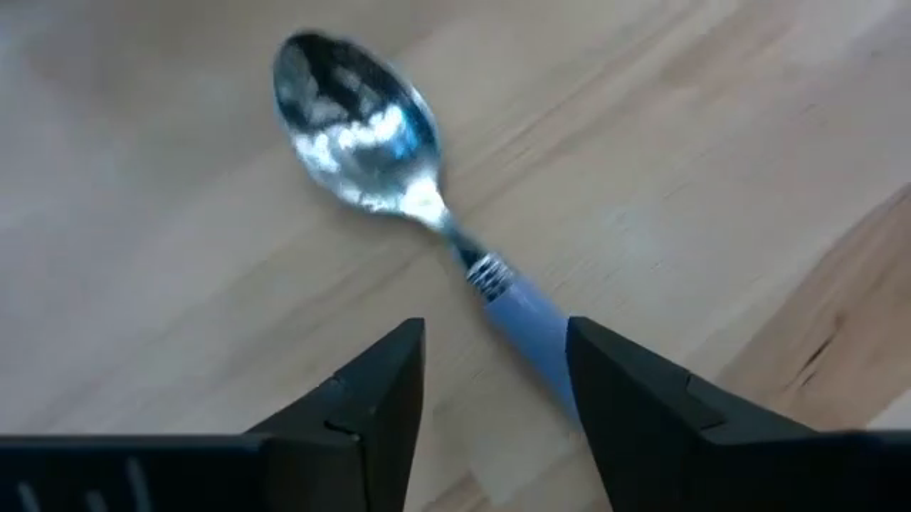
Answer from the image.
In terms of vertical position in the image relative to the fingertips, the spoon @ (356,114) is further up.
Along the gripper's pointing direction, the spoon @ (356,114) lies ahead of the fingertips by 2.9 centimetres.
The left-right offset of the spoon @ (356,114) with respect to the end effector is 3.7 centimetres left.
